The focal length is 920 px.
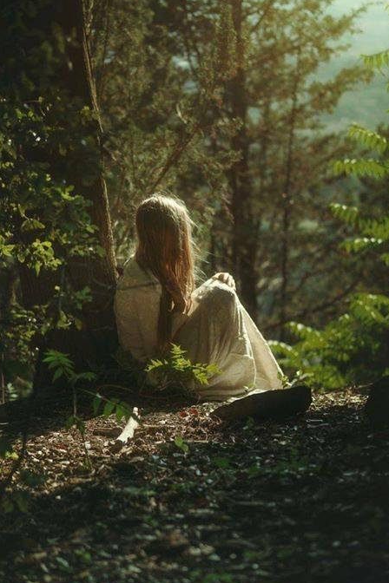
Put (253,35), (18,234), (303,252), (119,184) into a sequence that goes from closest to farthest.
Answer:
(18,234), (119,184), (253,35), (303,252)

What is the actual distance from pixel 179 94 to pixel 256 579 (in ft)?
37.1

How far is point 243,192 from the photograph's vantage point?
59.2 ft

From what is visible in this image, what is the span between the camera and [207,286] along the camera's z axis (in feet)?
25.3

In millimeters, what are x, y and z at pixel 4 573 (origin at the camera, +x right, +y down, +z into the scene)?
(-819, 1221, 3985)

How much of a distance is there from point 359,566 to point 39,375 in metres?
1.82

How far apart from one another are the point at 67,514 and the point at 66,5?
15.1ft

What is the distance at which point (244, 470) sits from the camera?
5.08 metres

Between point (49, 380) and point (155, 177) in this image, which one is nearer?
point (49, 380)

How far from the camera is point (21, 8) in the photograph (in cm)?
432

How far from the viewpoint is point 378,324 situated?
36.4ft

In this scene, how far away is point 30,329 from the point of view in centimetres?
535

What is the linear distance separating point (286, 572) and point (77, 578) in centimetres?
87

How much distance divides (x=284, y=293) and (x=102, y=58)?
8.73 meters

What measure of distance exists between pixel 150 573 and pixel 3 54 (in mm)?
2518

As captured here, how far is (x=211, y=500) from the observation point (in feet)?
15.3

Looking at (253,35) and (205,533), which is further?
(253,35)

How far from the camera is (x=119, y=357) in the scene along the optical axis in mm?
7625

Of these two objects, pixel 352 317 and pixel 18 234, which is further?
pixel 352 317

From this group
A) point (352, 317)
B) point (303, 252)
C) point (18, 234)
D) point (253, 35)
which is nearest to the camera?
point (18, 234)

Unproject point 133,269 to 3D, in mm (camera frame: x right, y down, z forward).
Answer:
(-503, -182, 7594)

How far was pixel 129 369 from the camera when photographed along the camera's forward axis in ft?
24.8

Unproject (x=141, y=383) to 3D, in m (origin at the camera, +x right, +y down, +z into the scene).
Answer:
(-0.42, 0.74, 7.47)
